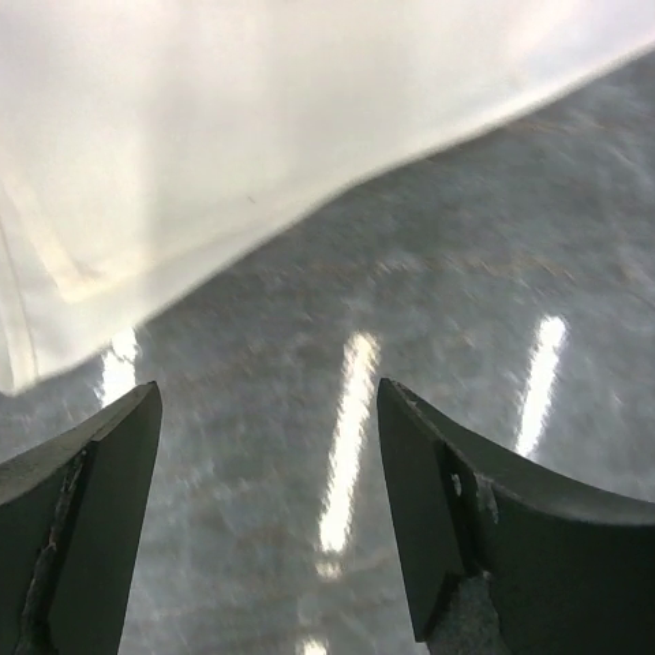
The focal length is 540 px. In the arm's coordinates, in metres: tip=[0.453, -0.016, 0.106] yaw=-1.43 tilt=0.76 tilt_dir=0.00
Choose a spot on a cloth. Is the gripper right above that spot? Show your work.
Cloth: at (116, 146)
Where the gripper would land: (244, 347)
Offset right in the image ≈ -0.051 m
Offset up in the image ≈ 0.083 m
Image right, in the arm's axes = (cos(yaw), sin(yaw)) = (cos(-1.43), sin(-1.43)) = (0.140, -0.990)
Image up, in the arm's axes = (-sin(yaw), cos(yaw)) = (0.990, 0.140)
Move = offset right × image right + offset up × image up = -0.051 × (0.140, -0.990) + 0.083 × (0.990, 0.140) = (0.075, 0.062) m
Goal = tip + move = (0.453, -0.016) + (0.075, 0.062) = (0.528, 0.046) m
Distance to move = √(0.075² + 0.062²) = 0.097 m
Lined up (within 0.02 m)? 0.097 ≥ 0.02, so no
